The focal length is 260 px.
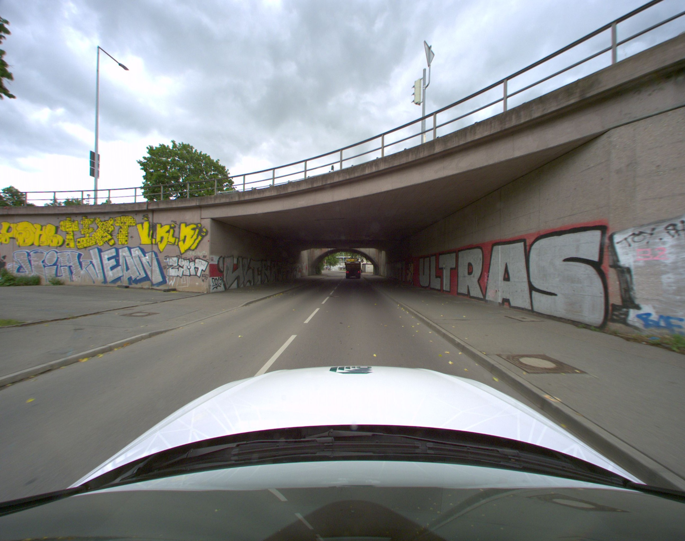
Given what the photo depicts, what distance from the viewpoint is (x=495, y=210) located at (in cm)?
1003

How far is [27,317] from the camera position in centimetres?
717

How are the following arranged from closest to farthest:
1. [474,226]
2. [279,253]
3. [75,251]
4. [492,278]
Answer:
[492,278] < [474,226] < [75,251] < [279,253]

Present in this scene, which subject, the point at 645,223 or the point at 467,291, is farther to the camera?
the point at 467,291

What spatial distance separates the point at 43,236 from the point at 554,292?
2827 cm

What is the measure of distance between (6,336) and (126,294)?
27.9 ft

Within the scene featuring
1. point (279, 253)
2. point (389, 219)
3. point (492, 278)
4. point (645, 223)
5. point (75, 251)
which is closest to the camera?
point (645, 223)

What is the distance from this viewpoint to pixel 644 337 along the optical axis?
501cm

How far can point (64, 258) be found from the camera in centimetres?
1717

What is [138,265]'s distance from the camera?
644 inches

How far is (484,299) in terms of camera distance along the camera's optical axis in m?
10.7

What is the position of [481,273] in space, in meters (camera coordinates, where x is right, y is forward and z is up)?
(5.81, 11.10, -0.18)

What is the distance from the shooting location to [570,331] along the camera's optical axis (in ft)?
19.2

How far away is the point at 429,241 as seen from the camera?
1845 cm

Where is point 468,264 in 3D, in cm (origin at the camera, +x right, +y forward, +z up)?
(582, 1226, 23)

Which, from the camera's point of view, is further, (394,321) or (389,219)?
(389,219)

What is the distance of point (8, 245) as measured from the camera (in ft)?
56.9

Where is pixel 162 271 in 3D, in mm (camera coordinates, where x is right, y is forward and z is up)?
(-11540, 16011, -132)

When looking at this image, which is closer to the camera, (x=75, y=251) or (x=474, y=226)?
(x=474, y=226)

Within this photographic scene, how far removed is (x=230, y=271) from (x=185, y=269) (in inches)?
107

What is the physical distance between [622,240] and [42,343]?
39.9ft

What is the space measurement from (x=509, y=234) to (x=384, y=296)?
7662 millimetres

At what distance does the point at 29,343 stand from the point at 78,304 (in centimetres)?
578
